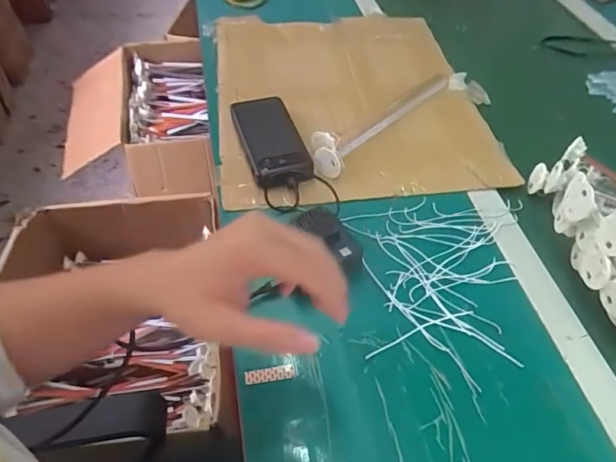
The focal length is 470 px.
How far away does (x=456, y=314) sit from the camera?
1.501 ft

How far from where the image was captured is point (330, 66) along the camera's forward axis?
76.8cm

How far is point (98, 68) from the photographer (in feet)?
5.86

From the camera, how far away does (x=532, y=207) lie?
0.58m

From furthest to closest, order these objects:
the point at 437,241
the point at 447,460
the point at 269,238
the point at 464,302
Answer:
the point at 437,241, the point at 464,302, the point at 447,460, the point at 269,238

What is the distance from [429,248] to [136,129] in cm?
118.4

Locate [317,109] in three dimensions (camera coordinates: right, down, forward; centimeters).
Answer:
(1.7, -19.5, 77.1)

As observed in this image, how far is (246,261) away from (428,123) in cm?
48.0

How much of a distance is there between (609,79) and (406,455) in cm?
74.6

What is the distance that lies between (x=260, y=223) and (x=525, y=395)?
28.9 cm

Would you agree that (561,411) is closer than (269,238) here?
No

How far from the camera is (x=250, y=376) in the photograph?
0.41 meters

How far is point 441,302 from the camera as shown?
467mm

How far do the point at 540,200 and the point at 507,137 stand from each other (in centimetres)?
17.4

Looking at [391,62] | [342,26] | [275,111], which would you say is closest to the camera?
[275,111]

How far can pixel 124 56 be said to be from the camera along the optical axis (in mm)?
1807

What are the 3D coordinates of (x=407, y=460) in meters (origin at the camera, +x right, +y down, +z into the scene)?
(0.081, 0.186, 0.367)

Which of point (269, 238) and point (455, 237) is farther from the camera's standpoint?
point (455, 237)

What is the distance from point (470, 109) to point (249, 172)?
14.19 inches

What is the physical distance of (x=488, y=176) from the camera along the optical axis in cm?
59.5

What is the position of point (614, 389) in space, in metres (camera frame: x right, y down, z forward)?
(0.275, 0.143, 0.401)

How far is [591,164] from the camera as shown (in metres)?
0.58

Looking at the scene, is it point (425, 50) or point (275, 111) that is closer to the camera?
point (275, 111)
